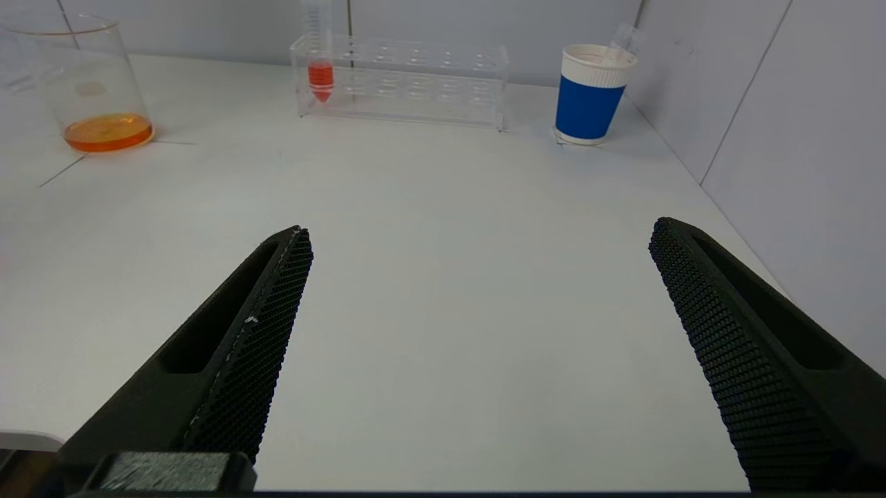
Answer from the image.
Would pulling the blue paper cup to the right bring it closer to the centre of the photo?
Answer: No
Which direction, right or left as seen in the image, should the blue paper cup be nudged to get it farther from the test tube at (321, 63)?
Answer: Right
